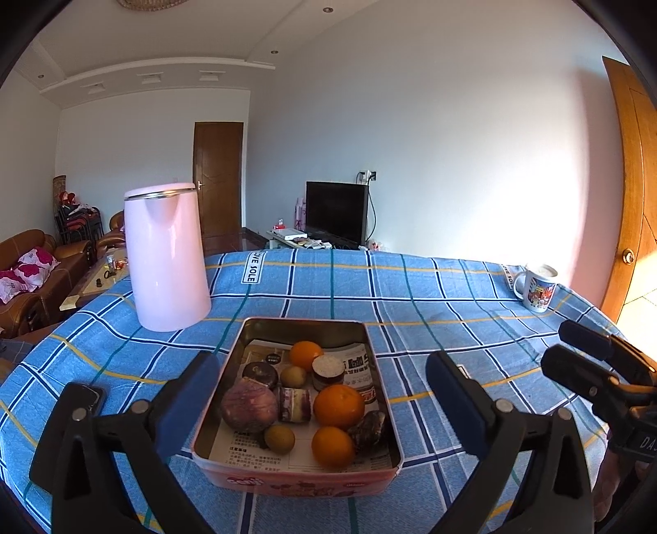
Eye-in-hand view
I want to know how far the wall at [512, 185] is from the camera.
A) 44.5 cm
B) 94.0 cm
B
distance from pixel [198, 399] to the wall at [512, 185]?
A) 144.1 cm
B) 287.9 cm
A
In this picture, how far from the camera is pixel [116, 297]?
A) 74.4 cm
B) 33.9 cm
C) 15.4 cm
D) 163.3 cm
B
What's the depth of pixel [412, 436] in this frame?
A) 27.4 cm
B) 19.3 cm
B
